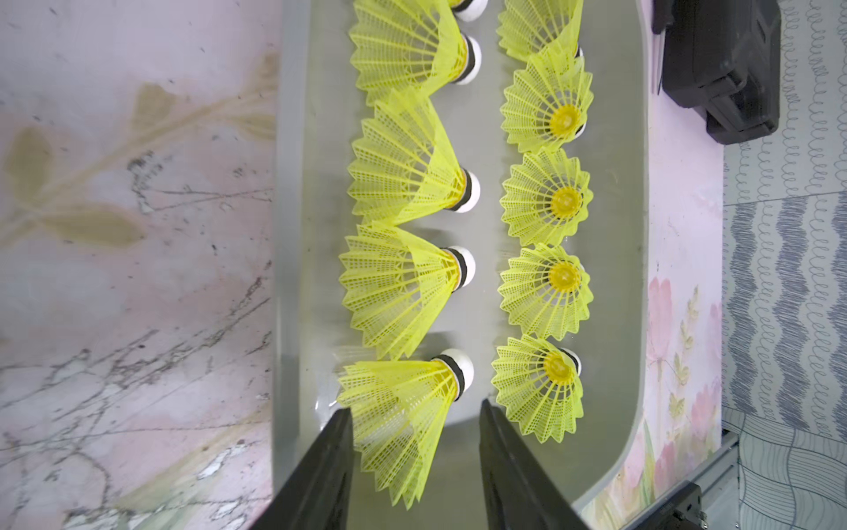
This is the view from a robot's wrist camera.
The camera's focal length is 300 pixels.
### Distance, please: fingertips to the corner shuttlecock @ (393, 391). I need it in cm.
5.1 cm

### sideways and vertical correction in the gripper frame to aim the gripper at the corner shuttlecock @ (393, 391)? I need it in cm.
1.1 cm left, then 3.1 cm down

